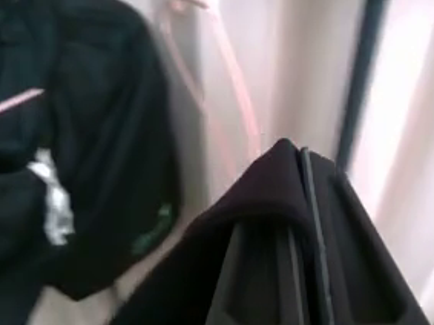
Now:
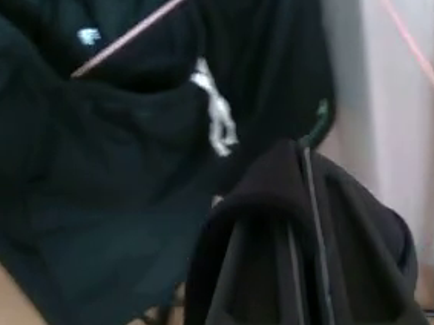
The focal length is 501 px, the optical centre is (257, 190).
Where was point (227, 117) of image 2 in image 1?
[66, 208]
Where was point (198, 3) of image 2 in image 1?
[49, 101]
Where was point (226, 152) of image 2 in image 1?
[61, 241]
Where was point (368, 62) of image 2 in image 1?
[208, 174]
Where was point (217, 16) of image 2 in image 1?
[67, 114]
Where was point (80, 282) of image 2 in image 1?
out of view
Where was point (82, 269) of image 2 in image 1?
out of view
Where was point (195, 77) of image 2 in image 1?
[34, 165]
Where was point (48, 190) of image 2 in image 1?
out of view
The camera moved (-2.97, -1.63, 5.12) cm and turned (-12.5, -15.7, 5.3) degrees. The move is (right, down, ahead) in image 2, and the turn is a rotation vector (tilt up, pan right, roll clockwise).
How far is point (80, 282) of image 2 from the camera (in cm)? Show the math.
In image 1: out of view, so can't triangulate
Depth by eye ≈ 63.5 cm
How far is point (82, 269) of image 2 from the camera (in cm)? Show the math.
In image 1: out of view, so can't triangulate
Depth by eye ≈ 62.7 cm
